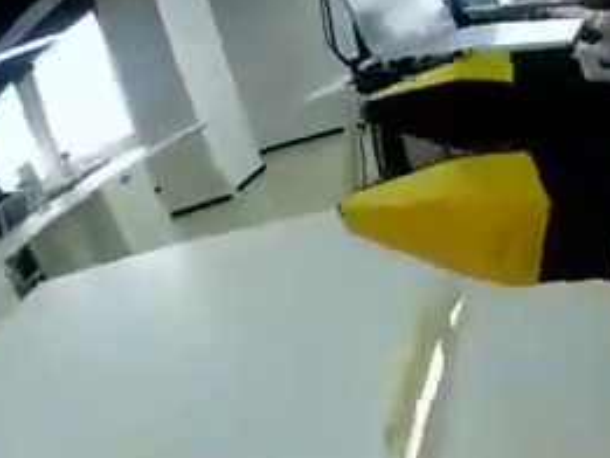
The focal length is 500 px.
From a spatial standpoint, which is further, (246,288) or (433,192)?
(246,288)

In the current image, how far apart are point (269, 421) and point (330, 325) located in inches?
3.88

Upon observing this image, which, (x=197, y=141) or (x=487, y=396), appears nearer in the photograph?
(x=487, y=396)

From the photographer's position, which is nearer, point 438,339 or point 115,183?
point 438,339

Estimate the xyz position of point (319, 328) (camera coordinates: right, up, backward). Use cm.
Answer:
(1.0, -7.6, -37.9)

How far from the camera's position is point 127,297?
64.7 cm

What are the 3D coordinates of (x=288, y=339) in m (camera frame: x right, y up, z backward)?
(-0.015, -0.085, -0.382)

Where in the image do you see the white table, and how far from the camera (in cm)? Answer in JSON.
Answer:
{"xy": [104, 405], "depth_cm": 41.4}

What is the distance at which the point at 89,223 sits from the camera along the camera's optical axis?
2971mm

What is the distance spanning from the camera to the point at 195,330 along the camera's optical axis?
46.8cm

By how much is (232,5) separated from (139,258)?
470.5cm

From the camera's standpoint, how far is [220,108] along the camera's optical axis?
445.0cm

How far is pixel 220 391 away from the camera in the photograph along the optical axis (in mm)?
356

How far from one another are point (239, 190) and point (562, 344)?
424.5cm

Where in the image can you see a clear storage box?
(536, 405)

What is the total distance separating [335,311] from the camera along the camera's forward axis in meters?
0.390

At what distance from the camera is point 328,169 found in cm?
392.8

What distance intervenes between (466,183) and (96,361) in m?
0.512

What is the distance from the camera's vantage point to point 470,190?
3.82 inches
